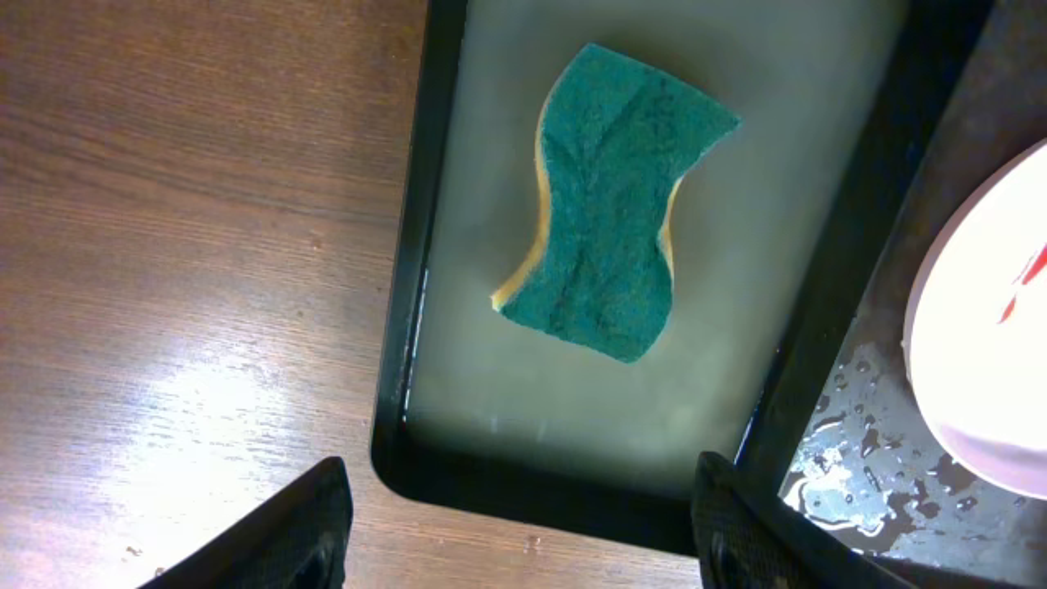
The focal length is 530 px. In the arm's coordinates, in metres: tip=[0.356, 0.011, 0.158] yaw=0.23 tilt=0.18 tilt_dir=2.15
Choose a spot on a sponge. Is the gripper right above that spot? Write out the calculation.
Sponge: pixel (630, 125)
Where the gripper would land: (543, 287)
Gap right in the image: about 0.032 m
Gap up in the image: about 0.065 m
Image right, in the arm's axes = (cos(yaw), sin(yaw)) = (cos(0.23), sin(0.23)) = (0.974, 0.228)
Image up, in the arm's axes = (-sin(yaw), cos(yaw)) = (-0.228, 0.974)
Move = gap right * image right + gap up * image up = 0.032 * (0.974, 0.228) + 0.065 * (-0.228, 0.974) = (0.016, 0.071) m
Target = tip + move = (0.356, 0.011) + (0.016, 0.071) = (0.372, 0.082) m
Distance to move = sqrt(0.016^2 + 0.071^2) = 0.073 m
Lined up (within 0.02 m)? 0.073 >= 0.02, so no
